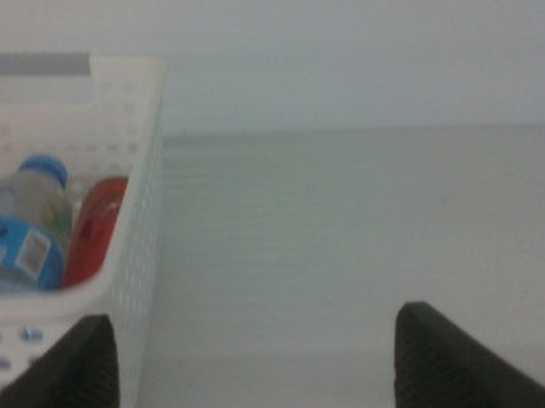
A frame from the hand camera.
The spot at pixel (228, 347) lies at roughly 16.0 in from the camera.
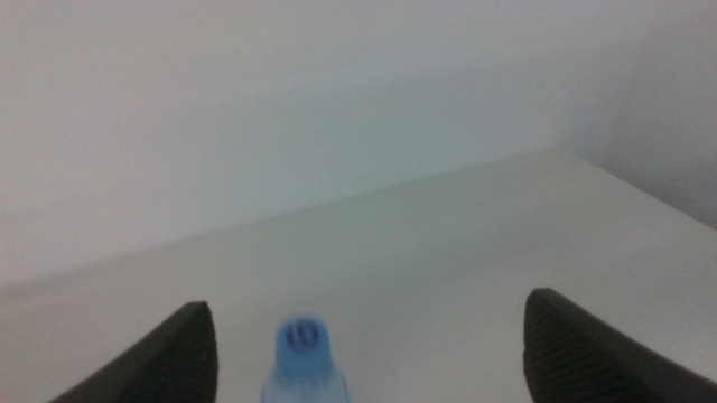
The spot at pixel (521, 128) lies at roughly 32.3 in from the camera.
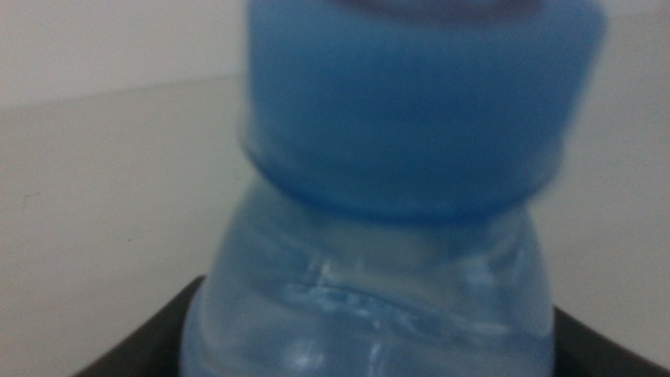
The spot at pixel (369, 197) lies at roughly 11.6 in from the camera.
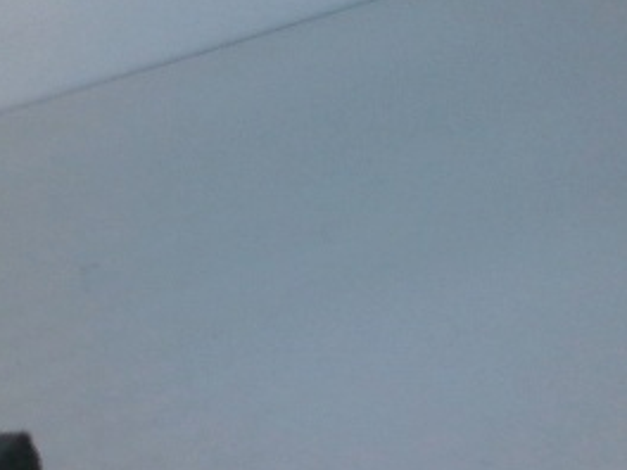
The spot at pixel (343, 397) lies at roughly 18.9 in from the camera.
